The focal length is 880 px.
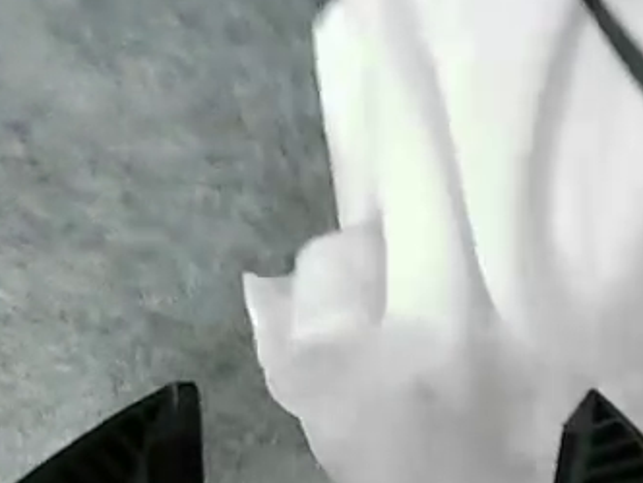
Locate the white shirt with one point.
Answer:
(549, 200)

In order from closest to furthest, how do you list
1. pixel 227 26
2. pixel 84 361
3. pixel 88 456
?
pixel 88 456 < pixel 227 26 < pixel 84 361

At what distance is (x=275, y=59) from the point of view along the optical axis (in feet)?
0.551

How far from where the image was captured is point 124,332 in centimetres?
20.4

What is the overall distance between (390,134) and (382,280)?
0.098 ft

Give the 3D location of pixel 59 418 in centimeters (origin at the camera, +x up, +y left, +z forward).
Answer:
(-4.5, 6.7, 21.8)

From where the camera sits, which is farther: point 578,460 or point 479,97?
point 479,97

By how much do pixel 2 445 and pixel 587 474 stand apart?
16.4cm

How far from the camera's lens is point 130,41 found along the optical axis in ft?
0.539

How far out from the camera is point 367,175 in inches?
7.06

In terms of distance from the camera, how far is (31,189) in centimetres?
18.1

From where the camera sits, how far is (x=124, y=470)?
10.8cm

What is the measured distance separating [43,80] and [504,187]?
0.300 ft

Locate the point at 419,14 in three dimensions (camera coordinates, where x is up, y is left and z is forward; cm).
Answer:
(4.0, -1.7, 16.1)

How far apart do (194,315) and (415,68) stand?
0.252 ft

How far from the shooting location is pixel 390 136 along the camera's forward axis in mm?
171

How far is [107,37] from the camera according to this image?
6.45 inches

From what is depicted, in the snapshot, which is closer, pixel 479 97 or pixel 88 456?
pixel 88 456
